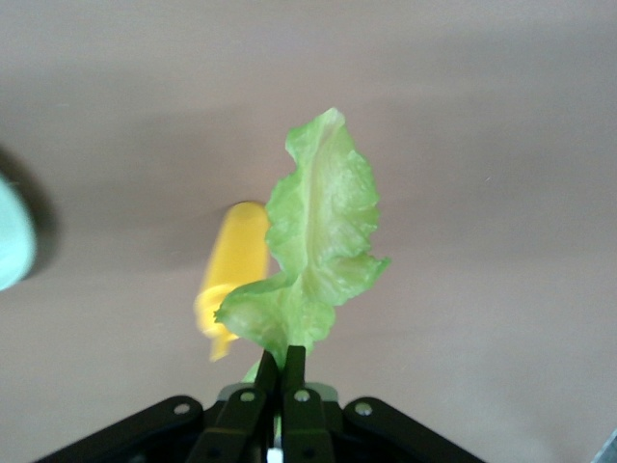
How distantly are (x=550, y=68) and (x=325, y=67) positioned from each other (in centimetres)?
20.0

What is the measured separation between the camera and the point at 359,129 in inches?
13.79

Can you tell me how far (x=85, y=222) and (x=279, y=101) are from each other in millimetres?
243

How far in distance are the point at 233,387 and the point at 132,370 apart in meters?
0.48

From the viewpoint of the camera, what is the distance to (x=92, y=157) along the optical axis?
0.35 metres

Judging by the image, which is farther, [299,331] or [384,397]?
[384,397]

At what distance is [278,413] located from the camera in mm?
136

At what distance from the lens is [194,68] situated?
0.32 meters

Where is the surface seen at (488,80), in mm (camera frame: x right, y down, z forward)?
(158, -136, 331)

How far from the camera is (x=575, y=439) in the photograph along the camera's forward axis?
679mm

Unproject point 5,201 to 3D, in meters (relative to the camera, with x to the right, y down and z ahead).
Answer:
(-0.303, -0.032, 0.366)

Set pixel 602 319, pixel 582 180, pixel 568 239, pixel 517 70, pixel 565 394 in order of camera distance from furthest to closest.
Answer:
pixel 565 394, pixel 602 319, pixel 568 239, pixel 582 180, pixel 517 70

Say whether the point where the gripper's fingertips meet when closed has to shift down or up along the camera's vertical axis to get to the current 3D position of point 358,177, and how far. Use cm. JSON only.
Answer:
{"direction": "up", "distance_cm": 8.1}

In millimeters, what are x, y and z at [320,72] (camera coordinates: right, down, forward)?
(8, -139, 322)

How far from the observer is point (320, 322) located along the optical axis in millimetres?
167

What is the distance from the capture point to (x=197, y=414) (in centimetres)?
10.9

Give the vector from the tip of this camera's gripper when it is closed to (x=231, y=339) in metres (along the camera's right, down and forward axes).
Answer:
(-0.047, 0.018, 0.109)

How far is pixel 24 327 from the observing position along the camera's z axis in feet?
1.55

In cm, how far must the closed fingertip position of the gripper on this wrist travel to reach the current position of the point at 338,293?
4.1

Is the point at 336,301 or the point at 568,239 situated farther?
the point at 568,239

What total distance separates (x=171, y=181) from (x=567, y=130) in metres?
0.39

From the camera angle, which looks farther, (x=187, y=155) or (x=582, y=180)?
(x=582, y=180)

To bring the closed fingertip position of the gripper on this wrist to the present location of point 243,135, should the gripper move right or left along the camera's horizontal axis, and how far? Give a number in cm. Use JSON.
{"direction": "left", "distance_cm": 5.2}

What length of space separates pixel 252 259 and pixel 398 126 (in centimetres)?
18.3

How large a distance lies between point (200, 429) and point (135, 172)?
31.5cm

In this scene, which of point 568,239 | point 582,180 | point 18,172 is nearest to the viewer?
point 18,172

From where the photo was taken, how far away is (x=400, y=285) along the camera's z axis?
18.00 inches
